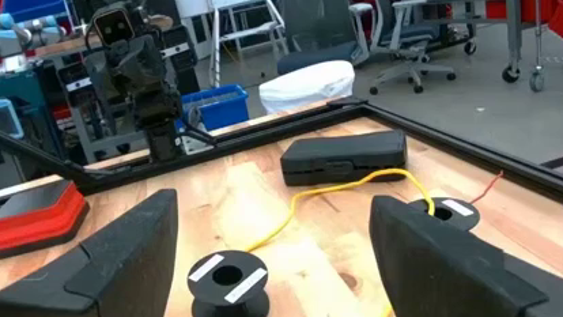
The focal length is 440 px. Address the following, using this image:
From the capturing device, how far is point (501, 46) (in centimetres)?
424.9

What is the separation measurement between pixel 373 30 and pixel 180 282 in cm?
336.2

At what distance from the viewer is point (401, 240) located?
9.3 cm

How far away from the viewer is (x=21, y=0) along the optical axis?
119.99 inches

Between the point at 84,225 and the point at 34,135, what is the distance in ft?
6.82

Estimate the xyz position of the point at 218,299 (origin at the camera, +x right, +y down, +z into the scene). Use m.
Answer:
(-0.050, 0.110, 0.347)

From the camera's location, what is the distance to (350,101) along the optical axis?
2.791 ft

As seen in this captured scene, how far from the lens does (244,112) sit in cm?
215.6

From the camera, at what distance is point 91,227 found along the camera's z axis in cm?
59.8

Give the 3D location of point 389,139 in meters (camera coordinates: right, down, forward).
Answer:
(0.137, -0.025, 0.584)

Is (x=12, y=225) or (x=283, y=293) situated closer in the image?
(x=283, y=293)

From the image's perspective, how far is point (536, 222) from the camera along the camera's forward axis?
1.419 feet

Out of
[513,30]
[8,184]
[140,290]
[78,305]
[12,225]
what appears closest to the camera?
[78,305]

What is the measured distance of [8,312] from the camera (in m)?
0.04

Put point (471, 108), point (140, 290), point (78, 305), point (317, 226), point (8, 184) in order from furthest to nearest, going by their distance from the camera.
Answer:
1. point (471, 108)
2. point (8, 184)
3. point (317, 226)
4. point (140, 290)
5. point (78, 305)

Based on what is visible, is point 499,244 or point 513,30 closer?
point 499,244

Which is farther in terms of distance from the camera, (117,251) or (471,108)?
(471,108)

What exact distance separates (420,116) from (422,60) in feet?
3.58

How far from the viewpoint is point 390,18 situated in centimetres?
355.4

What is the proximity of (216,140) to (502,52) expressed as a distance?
3.97m

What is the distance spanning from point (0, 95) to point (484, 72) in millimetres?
3447

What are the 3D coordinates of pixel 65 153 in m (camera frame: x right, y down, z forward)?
(-1.283, -0.031, 2.500)

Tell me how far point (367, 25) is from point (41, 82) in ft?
8.03
